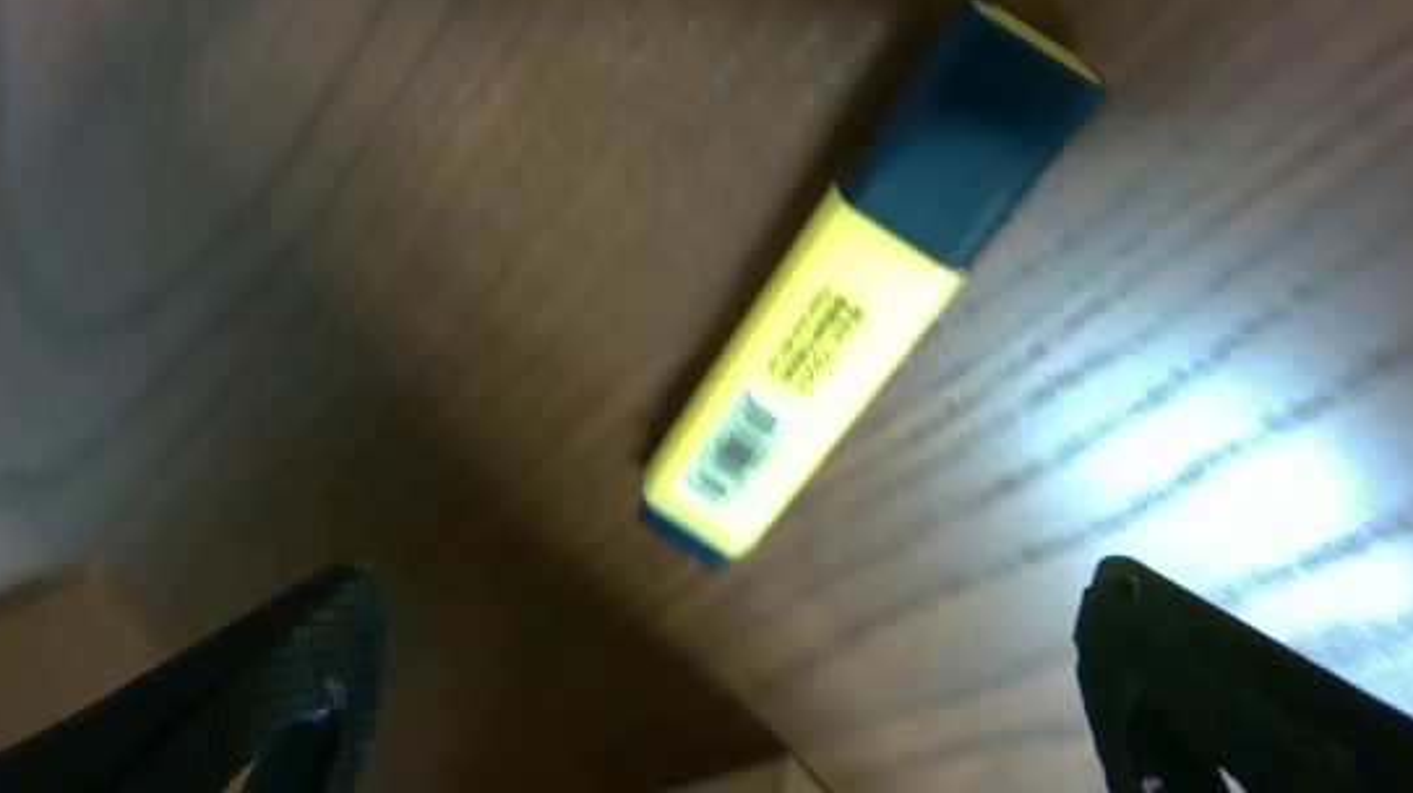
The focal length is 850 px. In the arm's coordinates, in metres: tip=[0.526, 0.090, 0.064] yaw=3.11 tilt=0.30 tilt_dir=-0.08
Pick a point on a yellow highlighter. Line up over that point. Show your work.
Yellow highlighter: at (1005, 92)
Where the gripper would land: (822, 393)
Offset right in the picture: about 0.023 m
Offset up in the picture: about 0.052 m
Picture right, in the arm's axes = (cos(yaw), sin(yaw)) = (cos(3.11), sin(3.11)) = (-1.000, 0.032)
Picture up, in the arm's axes = (-sin(yaw), cos(yaw)) = (-0.032, -1.000)
Move = offset right * picture right + offset up * picture up = 0.023 * (-1.000, 0.032) + 0.052 * (-0.032, -1.000) = (-0.025, -0.051) m
Target = tip + move = (0.526, 0.090) + (-0.025, -0.051) = (0.501, 0.039) m
Distance to move = sqrt((-0.025)^2 + (-0.051)^2) = 0.057 m
Lined up before moving (within 0.02 m)? 0.057 >= 0.02, so no
